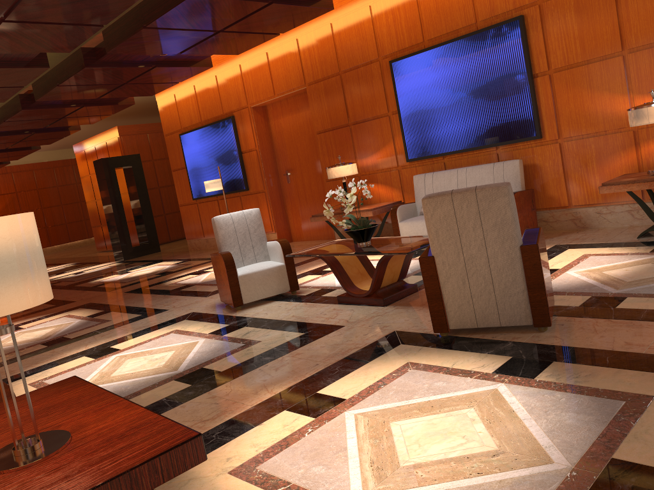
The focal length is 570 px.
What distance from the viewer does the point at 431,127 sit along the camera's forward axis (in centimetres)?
774

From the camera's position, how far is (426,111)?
7744 mm

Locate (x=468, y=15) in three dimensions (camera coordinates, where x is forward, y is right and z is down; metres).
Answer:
(7.10, 1.77, -2.60)

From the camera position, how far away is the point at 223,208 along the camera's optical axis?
11685mm

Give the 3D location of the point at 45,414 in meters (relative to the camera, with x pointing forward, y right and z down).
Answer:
(2.10, -1.04, 0.71)

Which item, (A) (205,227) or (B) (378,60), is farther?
(A) (205,227)

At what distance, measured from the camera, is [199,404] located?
3.38m

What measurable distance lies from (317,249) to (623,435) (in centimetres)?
360

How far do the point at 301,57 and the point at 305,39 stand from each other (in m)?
0.31

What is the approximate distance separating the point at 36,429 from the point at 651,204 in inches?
246

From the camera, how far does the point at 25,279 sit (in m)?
1.66

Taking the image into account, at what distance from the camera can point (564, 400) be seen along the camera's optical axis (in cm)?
258

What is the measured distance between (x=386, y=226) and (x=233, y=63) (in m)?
4.42

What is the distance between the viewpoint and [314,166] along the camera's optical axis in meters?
10.1

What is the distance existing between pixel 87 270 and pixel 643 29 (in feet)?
38.6

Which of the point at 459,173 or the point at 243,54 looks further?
the point at 243,54

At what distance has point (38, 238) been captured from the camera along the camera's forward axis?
1.76 m

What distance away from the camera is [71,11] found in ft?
18.8

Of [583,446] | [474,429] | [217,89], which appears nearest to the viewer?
[583,446]

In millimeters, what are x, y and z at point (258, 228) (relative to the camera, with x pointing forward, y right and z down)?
(6278, -755, 63)

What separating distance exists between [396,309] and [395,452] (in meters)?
2.28

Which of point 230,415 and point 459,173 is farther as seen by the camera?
point 459,173

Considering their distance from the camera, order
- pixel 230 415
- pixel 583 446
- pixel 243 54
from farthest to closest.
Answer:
1. pixel 243 54
2. pixel 230 415
3. pixel 583 446
